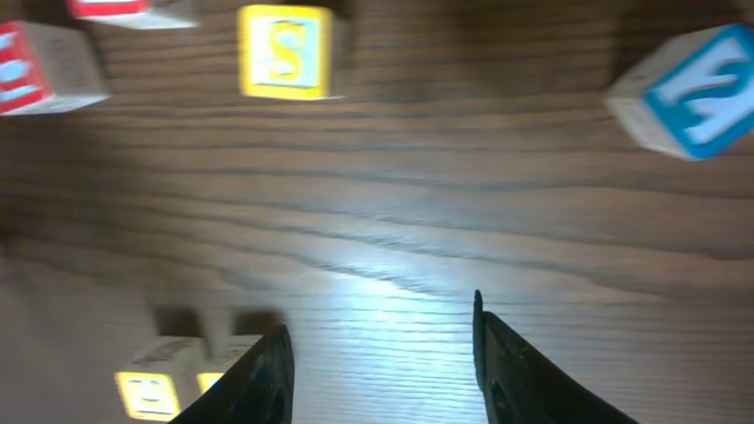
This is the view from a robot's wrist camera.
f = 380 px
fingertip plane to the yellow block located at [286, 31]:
7 cm
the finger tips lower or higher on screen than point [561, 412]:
higher
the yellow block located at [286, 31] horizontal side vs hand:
left
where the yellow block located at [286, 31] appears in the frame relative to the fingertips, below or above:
above
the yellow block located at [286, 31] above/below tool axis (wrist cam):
up by 7 cm
